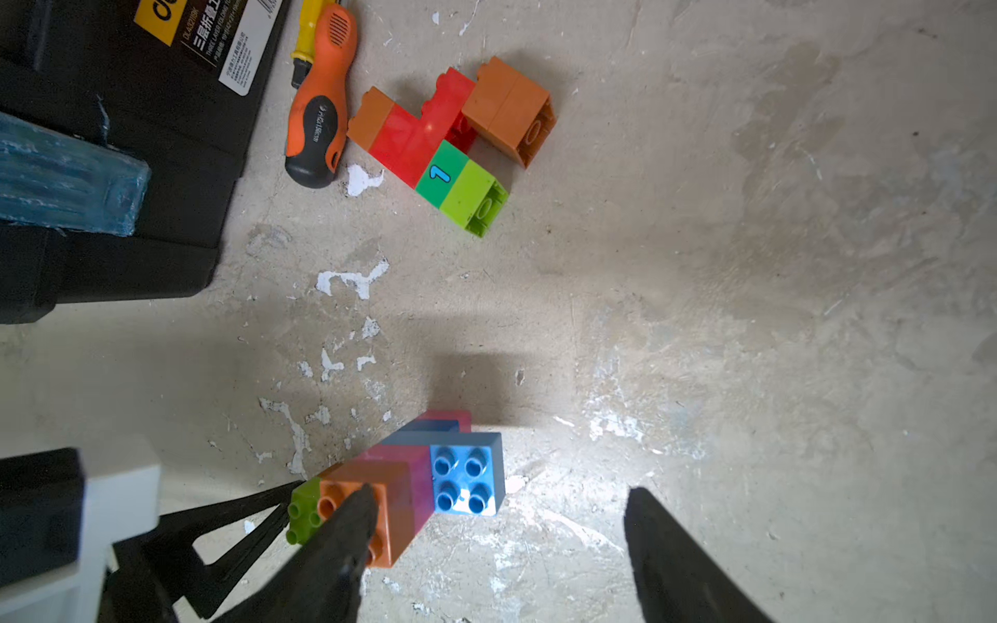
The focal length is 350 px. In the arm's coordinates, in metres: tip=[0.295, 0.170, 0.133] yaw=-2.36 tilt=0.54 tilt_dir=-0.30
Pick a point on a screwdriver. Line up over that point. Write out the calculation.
Screwdriver: pixel (321, 102)
Where the gripper would land: (553, 401)
Error right in the picture ≈ -0.143 m
Error up in the picture ≈ 0.173 m
Picture right, in the arm's axes = (cos(yaw), sin(yaw)) = (cos(-2.36), sin(-2.36)) = (-0.710, -0.704)
Picture up, in the arm's axes = (-sin(yaw), cos(yaw)) = (0.704, -0.710)
Move = error right · picture right + error up · picture up = -0.143 · (-0.710, -0.704) + 0.173 · (0.704, -0.710) = (0.223, -0.022) m
New position = tip + move = (0.295, 0.170) + (0.223, -0.022) = (0.518, 0.148) m
Distance to move = √(0.223² + (-0.022)²) = 0.224 m
Lined up to begin with (within 0.02 m)? 0.224 ≥ 0.02, so no
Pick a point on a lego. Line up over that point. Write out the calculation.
Lego: pixel (507, 108)
Where the gripper would land: (553, 401)
Error right in the picture ≈ -0.020 m
Error up in the picture ≈ 0.151 m
Picture right, in the arm's axes = (cos(yaw), sin(yaw)) = (cos(-2.36), sin(-2.36)) = (-0.710, -0.704)
Picture up, in the arm's axes = (-sin(yaw), cos(yaw)) = (0.704, -0.710)
Move = error right · picture right + error up · picture up = -0.020 · (-0.710, -0.704) + 0.151 · (0.704, -0.710) = (0.121, -0.093) m
New position = tip + move = (0.295, 0.170) + (0.121, -0.093) = (0.416, 0.077) m
Distance to move = √(0.121² + (-0.093)²) = 0.153 m
Lined up to begin with (within 0.02 m)? 0.153 ≥ 0.02, so no
